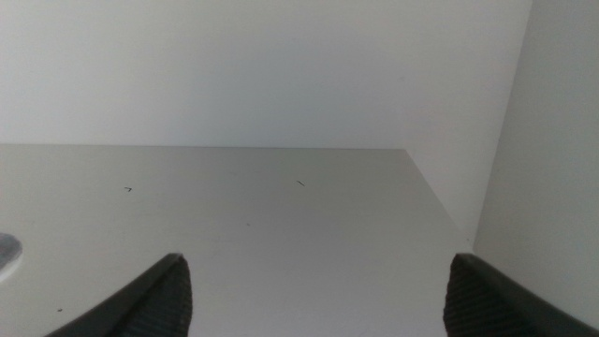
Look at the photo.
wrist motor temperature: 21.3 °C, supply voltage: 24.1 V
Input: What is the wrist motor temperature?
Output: 21.3 °C
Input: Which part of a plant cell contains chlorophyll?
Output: The chloroplasts
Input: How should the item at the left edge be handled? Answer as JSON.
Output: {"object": "rounded pale item at the left edge", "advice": "move the camera to see it fully first, then grip it gently"}
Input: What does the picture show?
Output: A mostly empty grey surface with pale walls behind and to the right, a rounded item partly visible at the left edge, and two dark gripper fingers at the bottom.
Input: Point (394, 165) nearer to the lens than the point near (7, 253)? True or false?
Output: false
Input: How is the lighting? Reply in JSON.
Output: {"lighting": "dim and fairly even"}
